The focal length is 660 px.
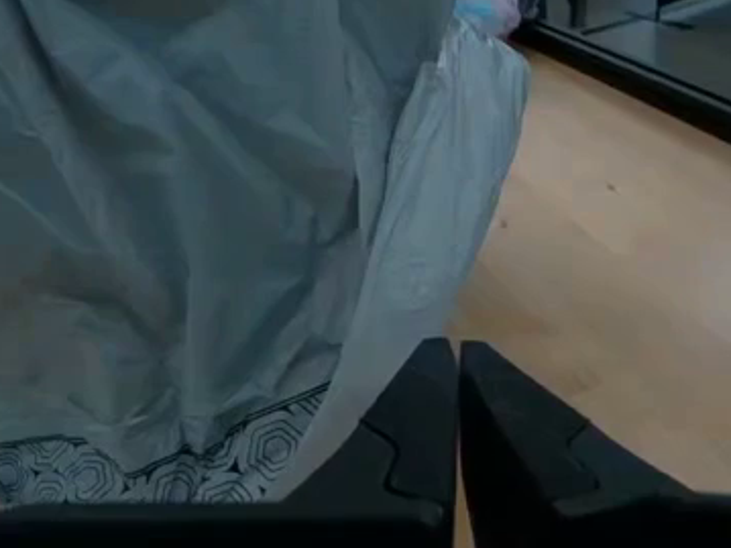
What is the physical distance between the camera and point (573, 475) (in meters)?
0.06

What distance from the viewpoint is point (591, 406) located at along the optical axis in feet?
1.00

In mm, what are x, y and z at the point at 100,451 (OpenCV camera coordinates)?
(-92, 62, 233)

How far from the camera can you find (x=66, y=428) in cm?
23.2

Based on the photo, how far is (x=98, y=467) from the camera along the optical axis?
0.761 ft

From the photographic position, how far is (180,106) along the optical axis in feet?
0.62

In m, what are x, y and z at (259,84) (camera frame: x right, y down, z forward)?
(-0.031, -0.056, 0.193)

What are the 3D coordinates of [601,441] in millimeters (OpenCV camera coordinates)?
(25, 17, 69)

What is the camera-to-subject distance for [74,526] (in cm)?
3.6

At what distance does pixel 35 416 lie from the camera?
0.23 meters

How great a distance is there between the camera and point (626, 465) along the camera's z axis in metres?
0.06

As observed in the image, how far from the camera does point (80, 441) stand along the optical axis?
0.23 m
